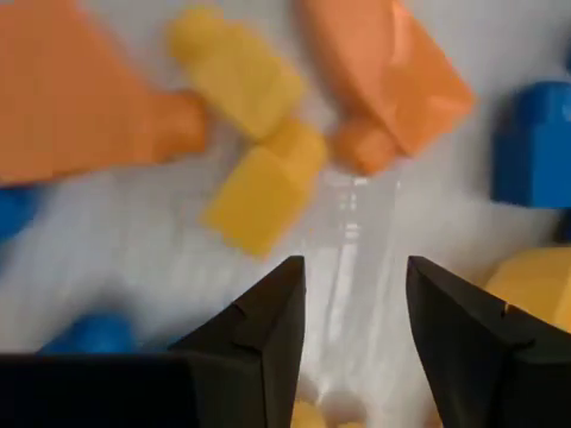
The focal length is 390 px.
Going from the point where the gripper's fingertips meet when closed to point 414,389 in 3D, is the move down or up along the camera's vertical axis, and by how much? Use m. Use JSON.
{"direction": "down", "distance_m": 0.079}

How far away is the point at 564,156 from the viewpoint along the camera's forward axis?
162 mm

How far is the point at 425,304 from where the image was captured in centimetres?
8.9

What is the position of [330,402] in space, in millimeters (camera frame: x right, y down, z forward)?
(24, 101, 206)

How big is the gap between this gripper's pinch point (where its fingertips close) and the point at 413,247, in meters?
0.102

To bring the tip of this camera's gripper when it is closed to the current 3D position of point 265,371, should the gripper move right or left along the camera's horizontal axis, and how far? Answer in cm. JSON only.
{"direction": "left", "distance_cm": 2.3}

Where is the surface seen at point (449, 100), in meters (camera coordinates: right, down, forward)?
(0.069, -0.048, 0.157)

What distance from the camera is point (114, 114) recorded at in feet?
0.501

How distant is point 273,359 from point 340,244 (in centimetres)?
13.5

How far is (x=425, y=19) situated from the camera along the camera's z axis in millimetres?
185

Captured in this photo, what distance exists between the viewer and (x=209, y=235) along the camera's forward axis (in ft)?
0.631

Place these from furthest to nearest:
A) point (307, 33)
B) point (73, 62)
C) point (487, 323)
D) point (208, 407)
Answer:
point (307, 33)
point (73, 62)
point (487, 323)
point (208, 407)

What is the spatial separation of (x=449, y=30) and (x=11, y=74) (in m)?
0.190

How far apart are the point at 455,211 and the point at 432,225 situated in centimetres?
1.4

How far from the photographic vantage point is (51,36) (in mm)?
148

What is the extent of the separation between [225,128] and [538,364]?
0.162 metres

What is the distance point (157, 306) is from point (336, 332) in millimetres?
91

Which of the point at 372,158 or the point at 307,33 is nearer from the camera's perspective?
the point at 372,158

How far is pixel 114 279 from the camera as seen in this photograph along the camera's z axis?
0.632ft

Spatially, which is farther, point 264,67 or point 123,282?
point 123,282

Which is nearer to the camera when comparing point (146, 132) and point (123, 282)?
point (146, 132)

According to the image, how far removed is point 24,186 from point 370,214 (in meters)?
0.153

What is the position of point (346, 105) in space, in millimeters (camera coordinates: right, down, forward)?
(28, -50, 175)

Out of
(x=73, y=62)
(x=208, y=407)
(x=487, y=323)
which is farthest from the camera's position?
(x=73, y=62)

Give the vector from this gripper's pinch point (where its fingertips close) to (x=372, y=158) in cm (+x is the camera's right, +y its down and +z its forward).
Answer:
(1.7, -4.2, 5.5)

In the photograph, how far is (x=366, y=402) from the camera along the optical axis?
0.207 metres

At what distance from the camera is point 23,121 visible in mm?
151
